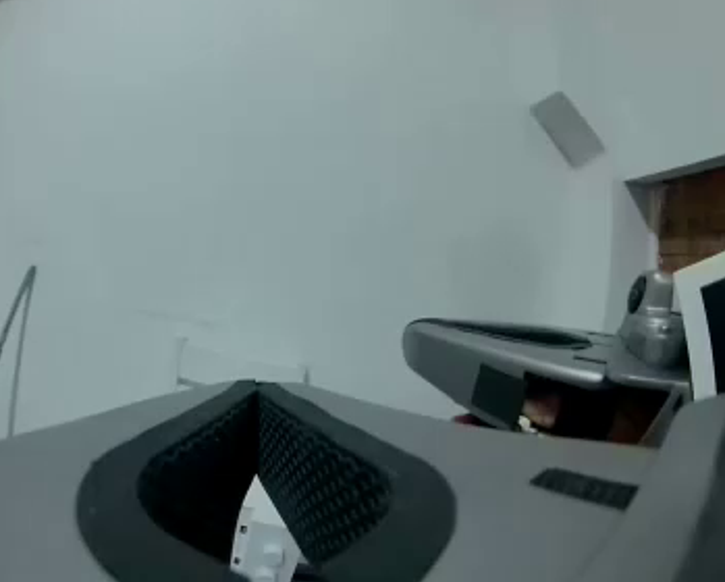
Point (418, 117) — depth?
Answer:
83 cm
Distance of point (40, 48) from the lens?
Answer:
50 cm
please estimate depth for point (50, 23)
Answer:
49 cm
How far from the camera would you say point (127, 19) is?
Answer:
58 cm
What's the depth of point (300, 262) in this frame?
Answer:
80 cm
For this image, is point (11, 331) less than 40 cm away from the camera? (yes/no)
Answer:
no
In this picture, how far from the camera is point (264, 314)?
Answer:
80 cm
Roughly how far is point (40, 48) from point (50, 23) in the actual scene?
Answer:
12 cm
